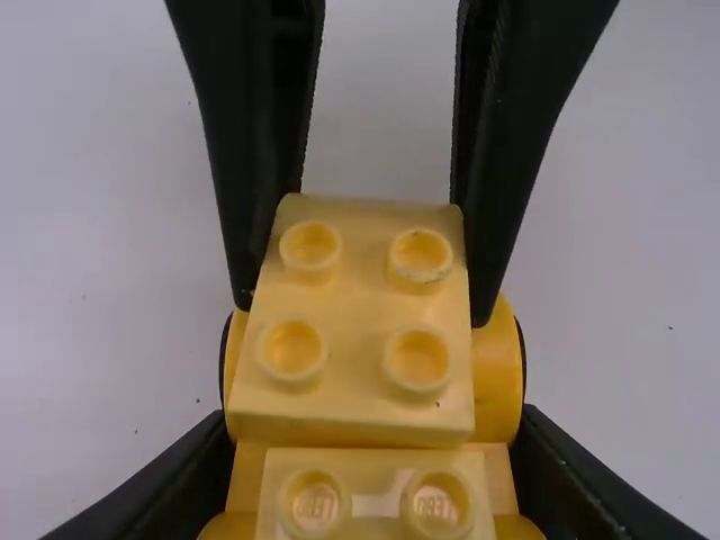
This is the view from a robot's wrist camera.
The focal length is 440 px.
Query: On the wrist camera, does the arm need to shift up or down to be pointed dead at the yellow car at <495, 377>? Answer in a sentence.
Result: In the gripper's camera frame, the direction toward the yellow car at <495, 377> is up.
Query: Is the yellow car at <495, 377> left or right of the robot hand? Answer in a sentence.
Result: With the gripper as reference, the yellow car at <495, 377> sits to the right.
